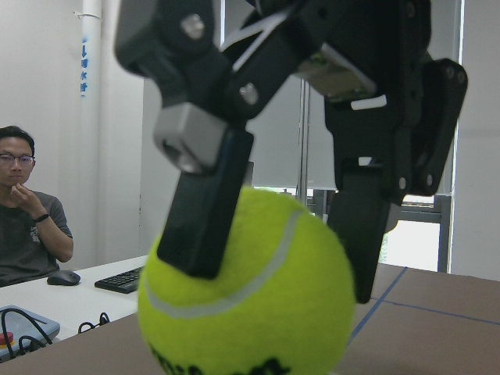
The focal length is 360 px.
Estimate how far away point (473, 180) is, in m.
2.157
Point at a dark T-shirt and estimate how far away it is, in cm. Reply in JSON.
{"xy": [26, 261], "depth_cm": 155.0}
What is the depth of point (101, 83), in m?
2.445
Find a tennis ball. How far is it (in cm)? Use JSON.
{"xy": [273, 316], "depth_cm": 8.2}
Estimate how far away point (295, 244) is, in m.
0.089
